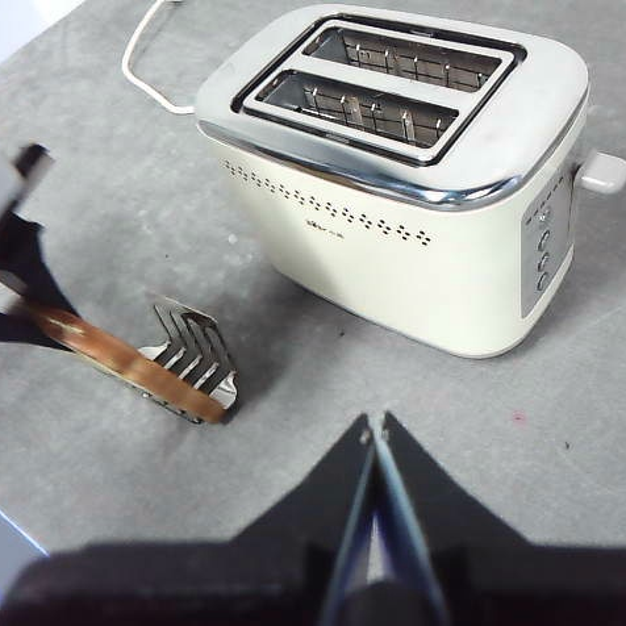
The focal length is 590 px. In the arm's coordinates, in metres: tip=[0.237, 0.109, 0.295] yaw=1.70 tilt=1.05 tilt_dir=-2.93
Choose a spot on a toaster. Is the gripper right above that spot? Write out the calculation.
Toaster: pixel (405, 196)
Going straight down, the gripper lands: below the image
Offset right in the image ≈ 0.001 m
Offset up in the image ≈ 0.201 m
Image right, in the arm's axes = (cos(yaw), sin(yaw)) = (cos(1.70), sin(1.70)) = (-0.129, 0.992)
Image up, in the arm's axes = (-sin(yaw), cos(yaw)) = (-0.992, -0.129)
Move = offset right × image right + offset up × image up = 0.001 × (-0.129, 0.992) + 0.201 × (-0.992, -0.129) = (-0.200, -0.025) m
Goal = tip + move = (0.237, 0.109) + (-0.200, -0.025) = (0.037, 0.084) m
Distance to move = √((-0.200)² + (-0.025)²) = 0.202 m
Lined up (within 0.02 m)? 0.202 ≥ 0.02, so no
